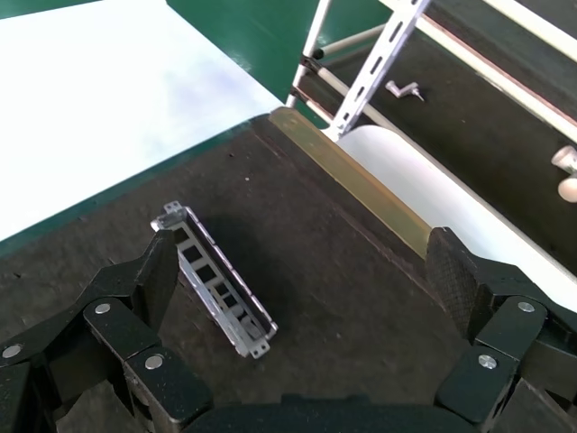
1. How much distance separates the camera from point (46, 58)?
Roughly 48.0 cm from the viewpoint.
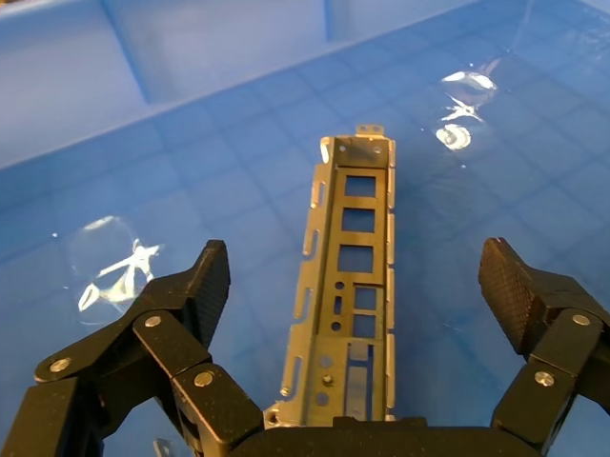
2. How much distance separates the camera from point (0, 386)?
Roughly 16.2 cm from the viewpoint.
